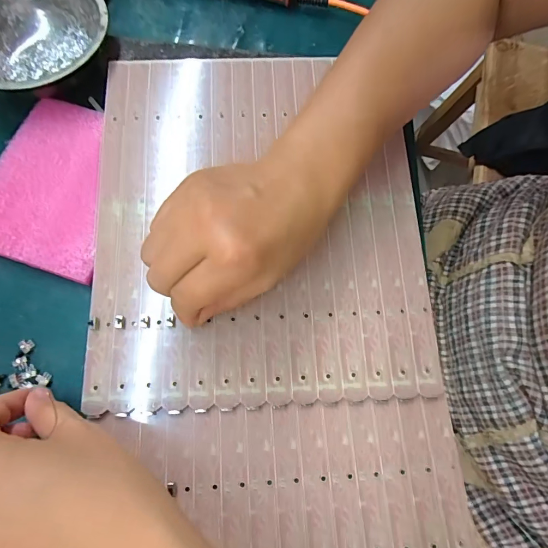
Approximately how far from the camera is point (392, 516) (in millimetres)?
226

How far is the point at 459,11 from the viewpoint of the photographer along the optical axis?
9.92 inches

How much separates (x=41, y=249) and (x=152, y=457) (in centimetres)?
16.8

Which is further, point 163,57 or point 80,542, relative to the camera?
point 163,57

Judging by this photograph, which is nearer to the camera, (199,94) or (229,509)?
(229,509)

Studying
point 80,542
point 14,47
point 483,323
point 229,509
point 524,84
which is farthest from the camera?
point 524,84

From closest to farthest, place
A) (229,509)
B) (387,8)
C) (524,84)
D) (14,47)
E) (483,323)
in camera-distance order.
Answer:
(229,509), (387,8), (483,323), (14,47), (524,84)

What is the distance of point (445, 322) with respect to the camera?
36.3 cm

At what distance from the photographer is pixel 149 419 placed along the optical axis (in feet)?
0.79

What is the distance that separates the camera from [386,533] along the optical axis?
222mm

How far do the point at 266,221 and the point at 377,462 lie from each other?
0.17 metres

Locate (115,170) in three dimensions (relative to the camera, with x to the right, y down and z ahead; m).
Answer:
(-0.123, -0.080, 0.299)

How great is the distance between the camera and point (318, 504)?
228 millimetres

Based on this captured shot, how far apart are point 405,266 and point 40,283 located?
10.66 inches

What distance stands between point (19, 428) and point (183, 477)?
0.323 feet

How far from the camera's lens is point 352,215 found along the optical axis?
0.958 feet

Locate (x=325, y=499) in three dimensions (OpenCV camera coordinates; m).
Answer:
(0.033, 0.142, 0.229)

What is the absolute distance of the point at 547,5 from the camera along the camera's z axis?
0.26 metres

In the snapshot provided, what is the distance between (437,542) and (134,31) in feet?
1.61

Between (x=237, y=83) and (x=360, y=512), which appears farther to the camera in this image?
(x=237, y=83)

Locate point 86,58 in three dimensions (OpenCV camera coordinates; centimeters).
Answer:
(-14.9, -17.0, 30.9)

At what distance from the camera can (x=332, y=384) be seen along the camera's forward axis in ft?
0.82

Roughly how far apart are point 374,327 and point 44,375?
22.9 cm
